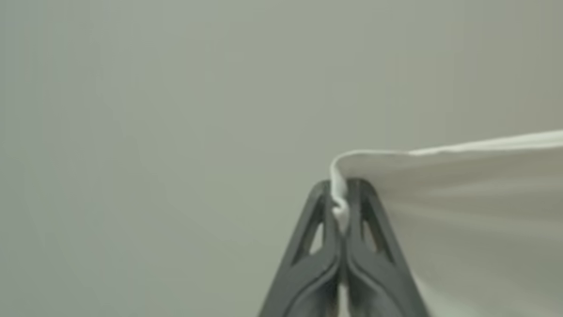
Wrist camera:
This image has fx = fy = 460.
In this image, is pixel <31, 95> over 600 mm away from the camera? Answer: nope
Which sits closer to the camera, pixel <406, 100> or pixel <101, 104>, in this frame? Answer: pixel <406, 100>
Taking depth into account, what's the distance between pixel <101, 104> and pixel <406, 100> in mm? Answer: roughly 229 mm
